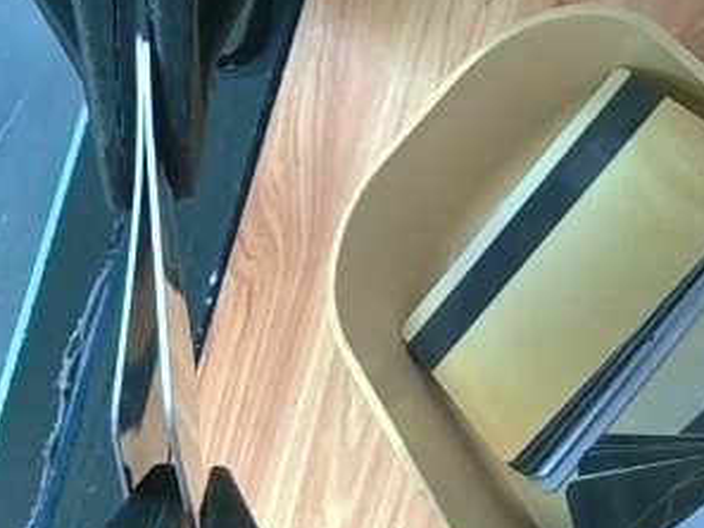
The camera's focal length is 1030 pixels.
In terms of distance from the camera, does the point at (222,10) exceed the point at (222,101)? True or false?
false
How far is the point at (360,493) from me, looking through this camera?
29.4 cm or so.
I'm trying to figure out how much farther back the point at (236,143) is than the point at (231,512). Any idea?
The point at (236,143) is farther by 26.5 cm.
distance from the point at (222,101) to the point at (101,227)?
~7.6 cm
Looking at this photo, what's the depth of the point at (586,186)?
Somewhere near 25.3 cm.
